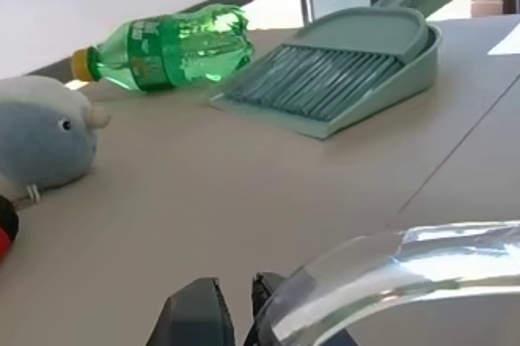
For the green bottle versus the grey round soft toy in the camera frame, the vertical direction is up.
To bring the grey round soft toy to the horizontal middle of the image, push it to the right.
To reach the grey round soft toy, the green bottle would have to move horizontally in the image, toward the left.
